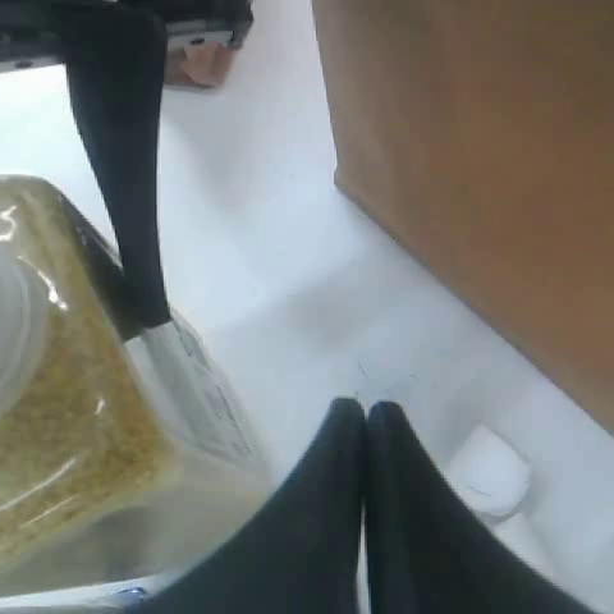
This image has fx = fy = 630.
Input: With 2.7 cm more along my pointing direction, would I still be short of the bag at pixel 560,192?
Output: yes
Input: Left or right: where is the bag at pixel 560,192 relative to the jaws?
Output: right
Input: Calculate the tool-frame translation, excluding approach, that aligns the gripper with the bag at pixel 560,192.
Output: right by 4.6 cm / up by 3.9 cm
